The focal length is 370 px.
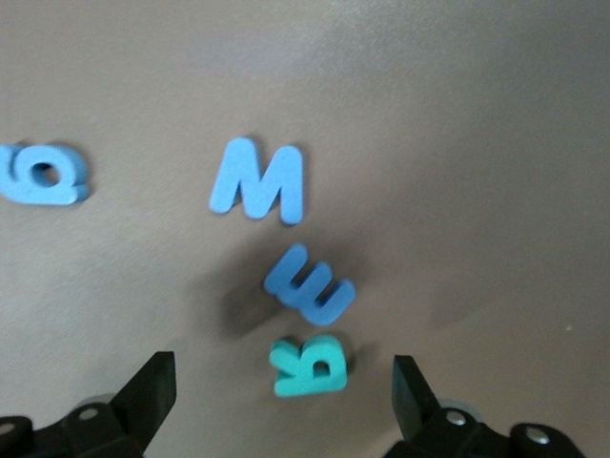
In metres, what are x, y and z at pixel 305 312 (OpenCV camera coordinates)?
(-0.001, 0.035, 0.163)

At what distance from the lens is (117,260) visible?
161 mm

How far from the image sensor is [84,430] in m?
0.099

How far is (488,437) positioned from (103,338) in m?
0.160

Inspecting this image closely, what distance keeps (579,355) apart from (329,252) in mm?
136

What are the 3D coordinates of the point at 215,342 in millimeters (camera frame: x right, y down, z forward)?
(-43, 51, 171)

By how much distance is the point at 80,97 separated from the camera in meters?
0.146

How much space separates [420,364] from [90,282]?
0.158 meters

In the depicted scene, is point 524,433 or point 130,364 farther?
point 130,364

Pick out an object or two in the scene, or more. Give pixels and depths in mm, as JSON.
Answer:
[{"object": "teal letter", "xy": [308, 366], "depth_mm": 168}, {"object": "blue g-shaped letter", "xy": [40, 175], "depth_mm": 149}]

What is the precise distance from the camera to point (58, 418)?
17.7 cm

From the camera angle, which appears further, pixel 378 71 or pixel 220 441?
pixel 220 441

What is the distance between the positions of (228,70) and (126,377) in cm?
14.6

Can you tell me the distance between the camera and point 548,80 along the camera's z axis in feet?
0.497

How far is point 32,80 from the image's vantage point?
144 millimetres

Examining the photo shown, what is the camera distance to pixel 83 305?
165 mm

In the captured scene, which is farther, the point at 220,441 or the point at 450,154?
the point at 220,441

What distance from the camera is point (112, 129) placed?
14.9 centimetres
